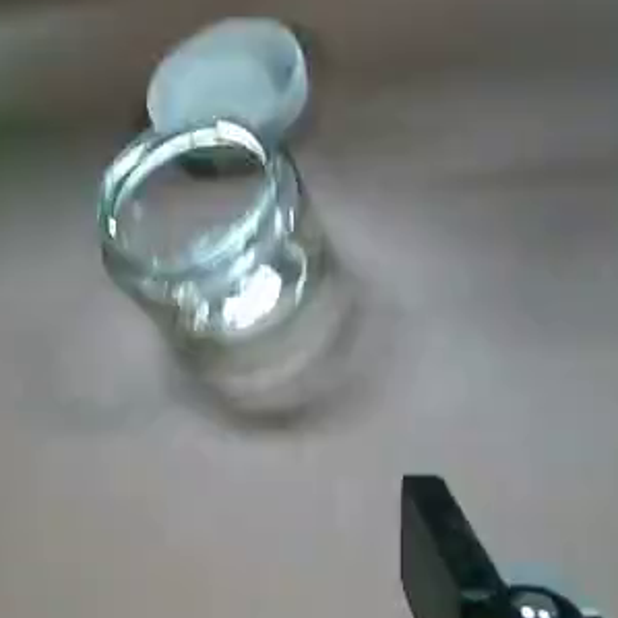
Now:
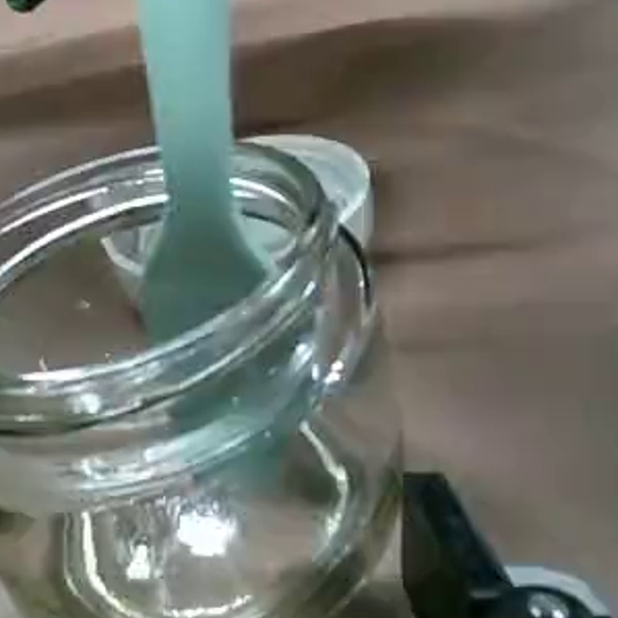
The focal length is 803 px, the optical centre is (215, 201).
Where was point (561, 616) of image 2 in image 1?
on the gripper
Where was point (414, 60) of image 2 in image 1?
out of view
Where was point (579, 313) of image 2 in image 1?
[403, 153]
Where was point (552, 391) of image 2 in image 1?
[377, 201]
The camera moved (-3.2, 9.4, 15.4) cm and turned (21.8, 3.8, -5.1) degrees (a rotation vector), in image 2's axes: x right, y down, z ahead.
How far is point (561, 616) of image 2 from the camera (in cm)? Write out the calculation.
Same point in image 1: it moves with the camera, so can't triangulate
Depth by eye ≈ 9.3 cm
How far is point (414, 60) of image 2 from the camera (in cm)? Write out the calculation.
Same point in image 1: out of view, so can't triangulate
Depth by eye ≈ 37.1 cm
